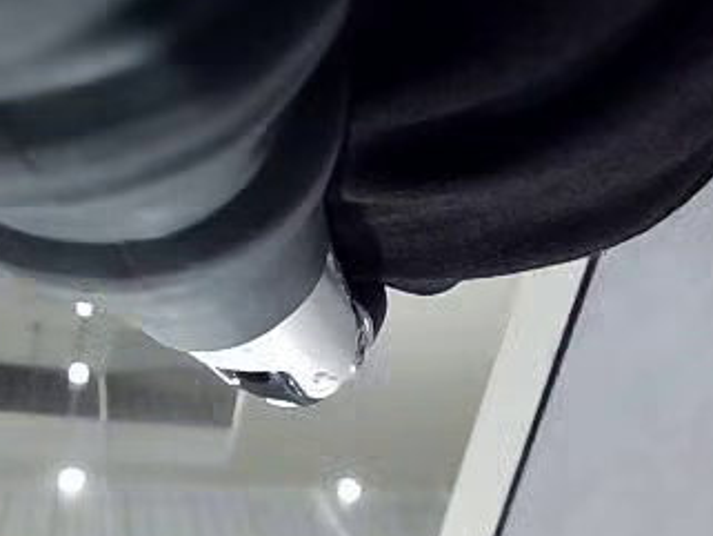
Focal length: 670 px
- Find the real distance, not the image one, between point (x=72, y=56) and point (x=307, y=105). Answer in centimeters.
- 2.7 cm.
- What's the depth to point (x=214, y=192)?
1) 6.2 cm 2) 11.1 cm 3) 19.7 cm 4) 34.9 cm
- 1
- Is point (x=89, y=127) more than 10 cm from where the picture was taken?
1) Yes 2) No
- 2
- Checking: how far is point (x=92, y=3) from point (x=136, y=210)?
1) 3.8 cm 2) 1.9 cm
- 2
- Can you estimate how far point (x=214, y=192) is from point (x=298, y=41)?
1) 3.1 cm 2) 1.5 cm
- 2
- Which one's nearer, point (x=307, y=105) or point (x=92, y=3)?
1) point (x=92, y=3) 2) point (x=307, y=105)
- 1
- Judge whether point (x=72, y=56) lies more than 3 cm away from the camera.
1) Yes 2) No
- 1
